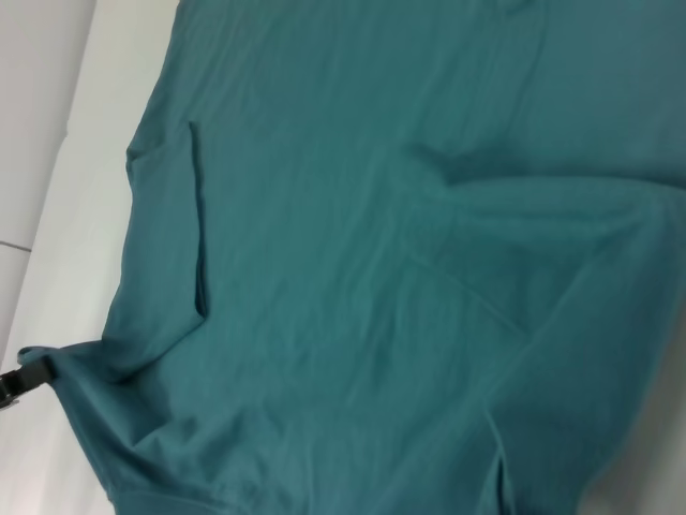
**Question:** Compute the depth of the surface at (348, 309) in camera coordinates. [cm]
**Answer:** 31.9 centimetres

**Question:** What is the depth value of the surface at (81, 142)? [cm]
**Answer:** 80.8 centimetres

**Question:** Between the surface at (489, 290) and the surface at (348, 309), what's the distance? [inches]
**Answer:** 3.4 inches

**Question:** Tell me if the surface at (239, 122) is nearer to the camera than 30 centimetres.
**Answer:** no

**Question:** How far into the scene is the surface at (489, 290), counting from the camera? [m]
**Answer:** 0.255 metres

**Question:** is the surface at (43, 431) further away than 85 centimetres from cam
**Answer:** no

